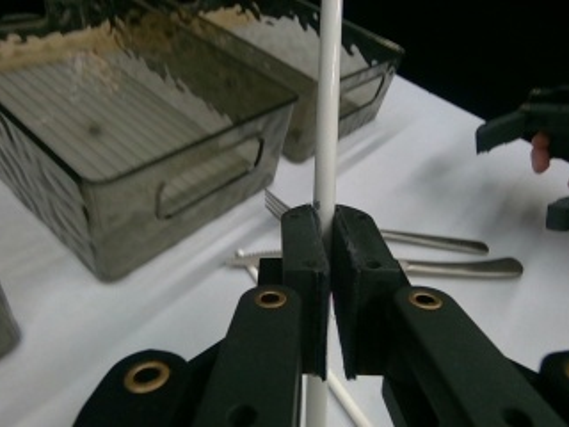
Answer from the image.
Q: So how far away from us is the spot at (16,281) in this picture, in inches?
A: 8.2 in
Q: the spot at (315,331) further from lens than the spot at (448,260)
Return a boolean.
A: False
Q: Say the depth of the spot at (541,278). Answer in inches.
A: 12.0 in
